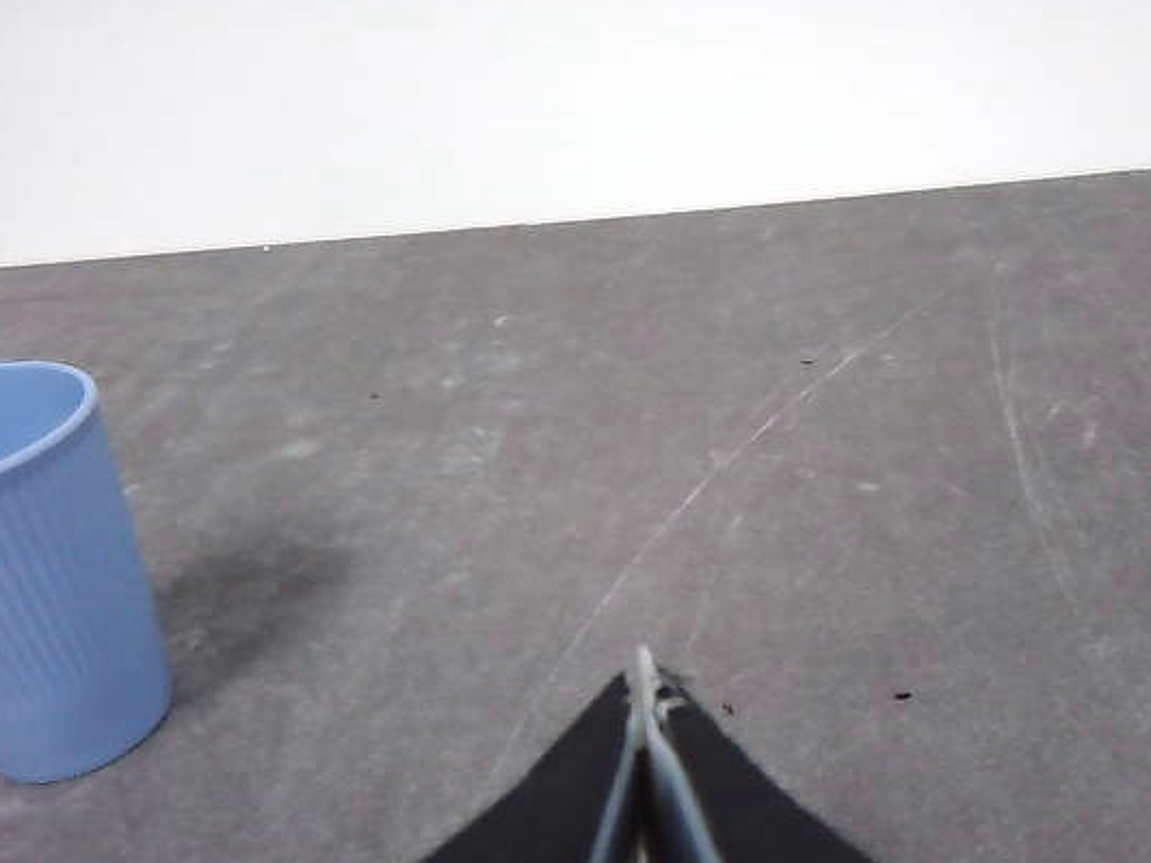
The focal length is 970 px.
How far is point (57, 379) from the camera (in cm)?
27.8
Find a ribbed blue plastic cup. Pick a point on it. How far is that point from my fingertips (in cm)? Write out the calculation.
Where the fingertips would meet: at (643, 697), depth ≈ 13.4 cm
Ribbed blue plastic cup: at (53, 669), depth ≈ 26.3 cm
Forward = object depth − fingertip depth = 26.3 − 13.4 = 12.9 cm
Right of the fingertips ≈ -15.9 cm
Down from the fingertips ≈ 1.7 cm
Straight-line distance = √(forward² + right² + down²) = √(12.9² + (-15.9)² + 1.7²) = 20.5 cm
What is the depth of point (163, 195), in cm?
70.2
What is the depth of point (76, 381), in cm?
27.2
